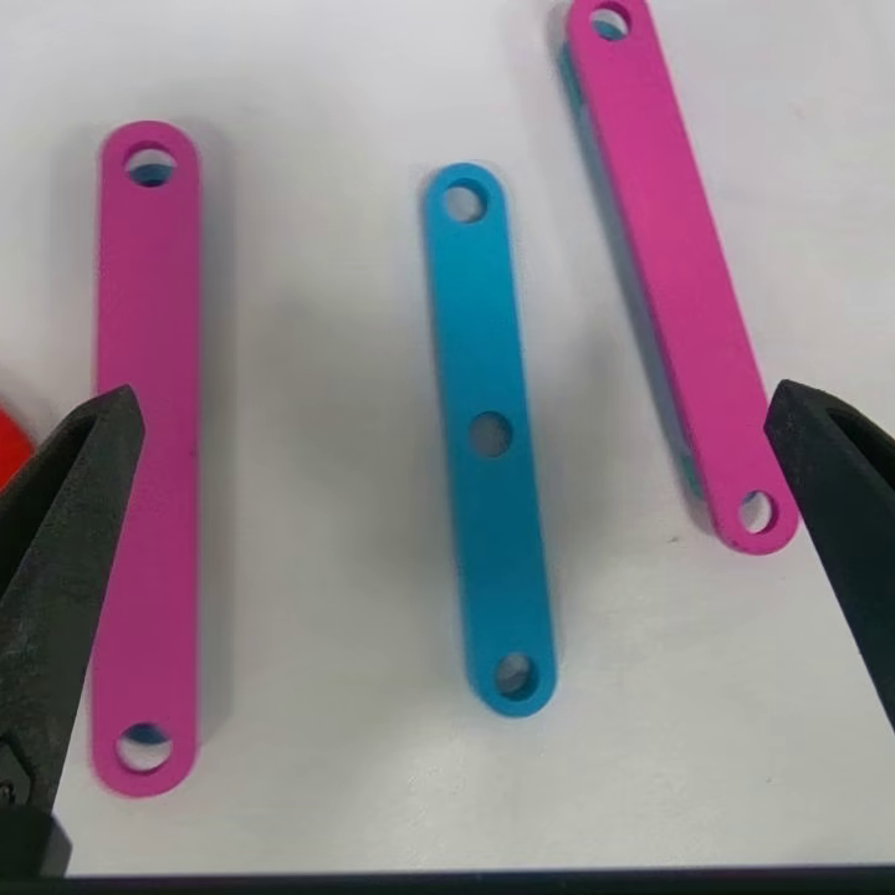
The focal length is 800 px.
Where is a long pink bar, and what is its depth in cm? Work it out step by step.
Position in the image: (144, 648)
Edge pixels: (143, 796), (147, 122)
Apparent size = √((147 - 143)² + (796 - 122)²) = 674 px
Actual size ≈ 13.1 cm
Depth = focal length × actual size / apparent size = 800 × 13.1 / 674 = 15.5 cm
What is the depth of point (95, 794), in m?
0.16
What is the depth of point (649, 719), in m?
0.18
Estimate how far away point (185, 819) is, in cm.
15.9
